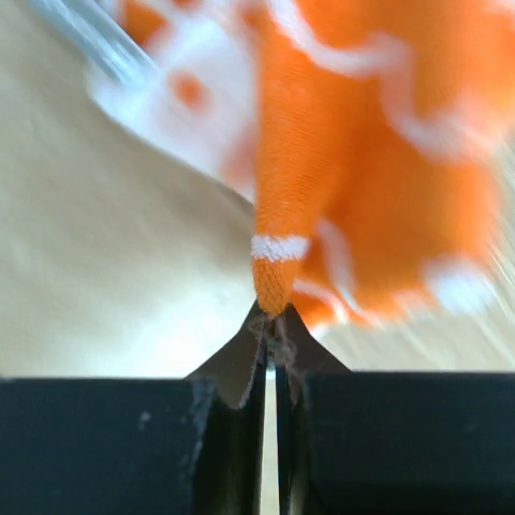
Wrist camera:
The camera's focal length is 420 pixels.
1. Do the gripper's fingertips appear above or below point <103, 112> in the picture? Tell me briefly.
In the picture, the gripper's fingertips are below point <103, 112>.
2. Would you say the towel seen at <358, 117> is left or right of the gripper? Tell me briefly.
Right, judging by the image.
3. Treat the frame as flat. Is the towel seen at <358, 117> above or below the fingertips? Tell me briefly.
In the frame, the towel seen at <358, 117> is above the fingertips.
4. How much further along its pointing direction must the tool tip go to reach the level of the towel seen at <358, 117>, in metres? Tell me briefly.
0.070 m in the pointing direction.
